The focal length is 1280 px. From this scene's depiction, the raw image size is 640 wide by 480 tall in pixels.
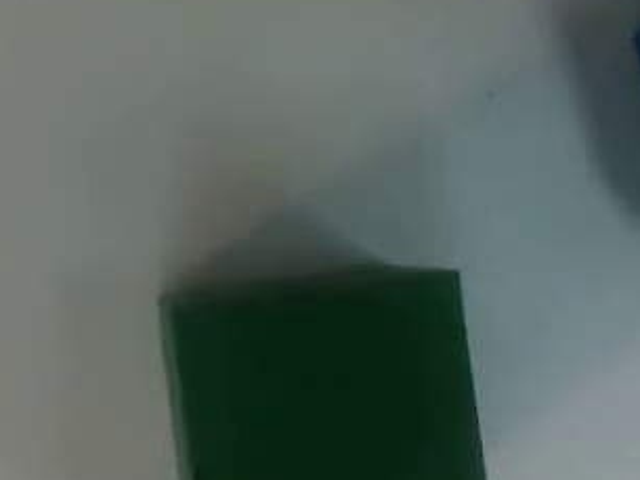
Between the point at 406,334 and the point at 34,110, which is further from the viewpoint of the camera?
the point at 34,110

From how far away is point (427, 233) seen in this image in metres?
0.27

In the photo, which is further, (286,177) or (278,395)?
(286,177)

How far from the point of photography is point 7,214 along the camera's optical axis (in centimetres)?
25.7

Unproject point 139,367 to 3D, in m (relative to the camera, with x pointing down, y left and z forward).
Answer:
(0.026, 0.036, 0.259)

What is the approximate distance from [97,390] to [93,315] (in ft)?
0.05

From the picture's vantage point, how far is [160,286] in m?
0.26

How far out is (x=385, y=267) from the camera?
26.8cm

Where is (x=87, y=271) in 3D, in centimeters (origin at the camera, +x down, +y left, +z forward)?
(0.6, 4.7, 25.9)

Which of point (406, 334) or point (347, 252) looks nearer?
point (406, 334)

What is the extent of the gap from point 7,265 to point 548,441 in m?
0.12

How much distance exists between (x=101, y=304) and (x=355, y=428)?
0.225ft

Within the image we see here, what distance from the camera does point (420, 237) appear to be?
27.0 centimetres

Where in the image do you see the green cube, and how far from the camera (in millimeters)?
[326,416], 215 millimeters

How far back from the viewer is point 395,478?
216 mm

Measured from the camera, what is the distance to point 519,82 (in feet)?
0.90

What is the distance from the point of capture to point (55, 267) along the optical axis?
0.845ft

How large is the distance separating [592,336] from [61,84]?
123 mm
